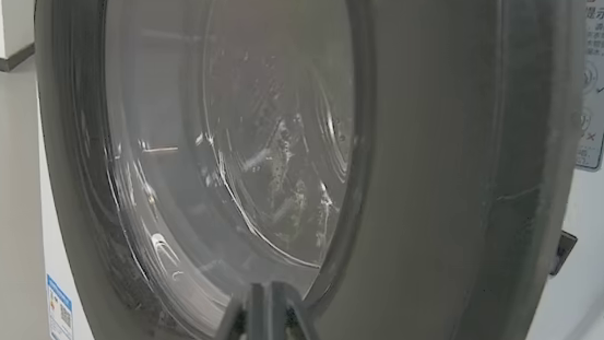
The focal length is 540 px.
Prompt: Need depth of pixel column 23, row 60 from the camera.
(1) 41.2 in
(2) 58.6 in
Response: (2)

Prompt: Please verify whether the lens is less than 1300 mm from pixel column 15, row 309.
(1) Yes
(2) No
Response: (1)

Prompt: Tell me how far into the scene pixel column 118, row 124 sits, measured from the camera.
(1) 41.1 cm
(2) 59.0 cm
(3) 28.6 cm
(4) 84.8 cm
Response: (1)

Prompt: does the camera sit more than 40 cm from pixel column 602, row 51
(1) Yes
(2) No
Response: (2)

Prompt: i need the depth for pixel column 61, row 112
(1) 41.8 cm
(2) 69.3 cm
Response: (1)

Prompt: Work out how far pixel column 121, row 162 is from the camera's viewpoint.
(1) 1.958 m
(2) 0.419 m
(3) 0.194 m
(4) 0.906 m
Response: (2)

